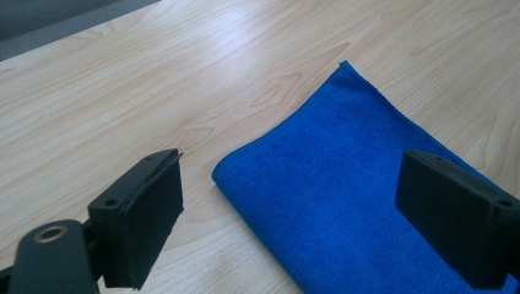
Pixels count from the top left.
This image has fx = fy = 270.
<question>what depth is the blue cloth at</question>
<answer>The depth is 18.5 cm.</answer>
